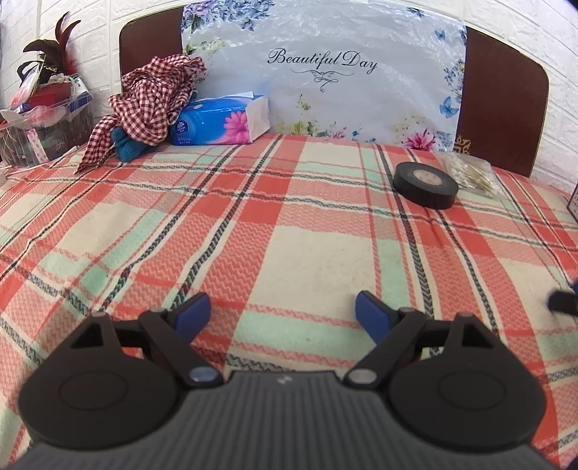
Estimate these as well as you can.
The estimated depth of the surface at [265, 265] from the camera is 18.0 centimeters.
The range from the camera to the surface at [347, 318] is 14.5 centimeters.
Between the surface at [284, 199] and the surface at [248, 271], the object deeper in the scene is the surface at [284, 199].
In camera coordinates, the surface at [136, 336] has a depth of 8.1 centimeters.
